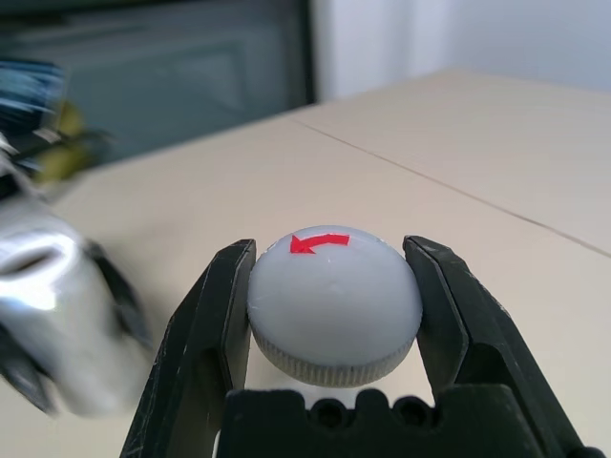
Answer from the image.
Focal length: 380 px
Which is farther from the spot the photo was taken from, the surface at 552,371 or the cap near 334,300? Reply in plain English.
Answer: The surface at 552,371 is further away.
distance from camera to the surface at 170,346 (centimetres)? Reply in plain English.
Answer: It's 7.9cm away.
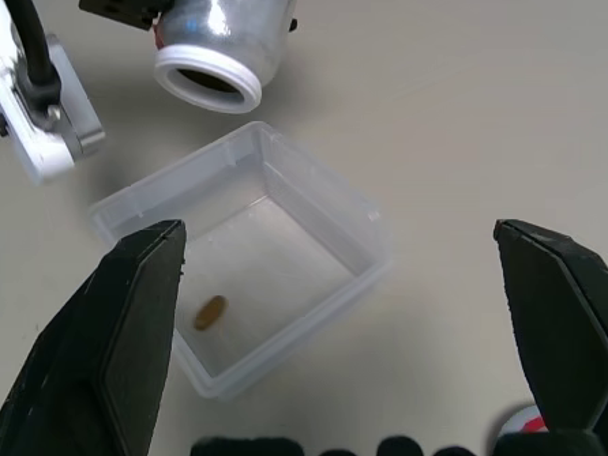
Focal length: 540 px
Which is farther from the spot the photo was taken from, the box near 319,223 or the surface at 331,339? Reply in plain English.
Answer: The box near 319,223 is further away.
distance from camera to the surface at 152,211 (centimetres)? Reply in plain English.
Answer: It's 27.4cm away.
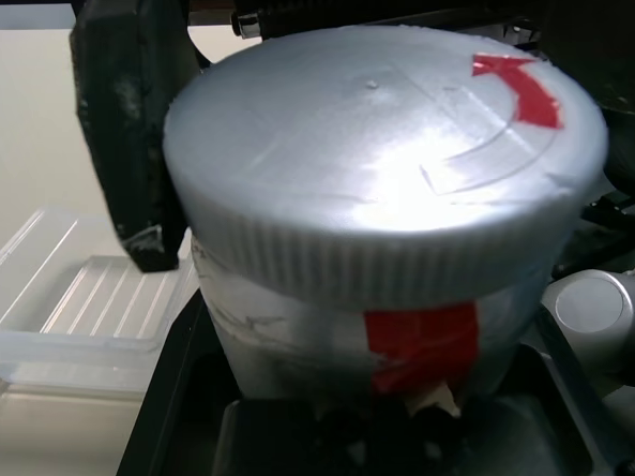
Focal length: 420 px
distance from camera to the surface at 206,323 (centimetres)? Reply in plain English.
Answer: It's 8.3cm away.
